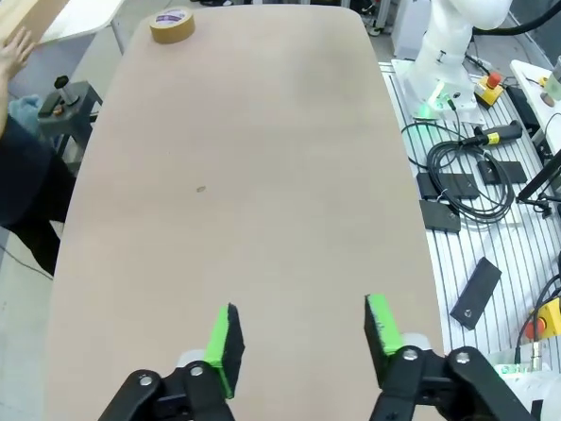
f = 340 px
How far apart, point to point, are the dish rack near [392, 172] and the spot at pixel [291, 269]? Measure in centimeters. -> This image doesn't seem to have a dish rack in it.
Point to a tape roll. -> [172, 25]
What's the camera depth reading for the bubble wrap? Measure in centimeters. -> I can't tell, because I don't see any bubble wrap.
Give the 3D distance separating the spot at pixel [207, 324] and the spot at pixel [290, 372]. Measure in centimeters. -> About 13.0 centimeters, straight-line.
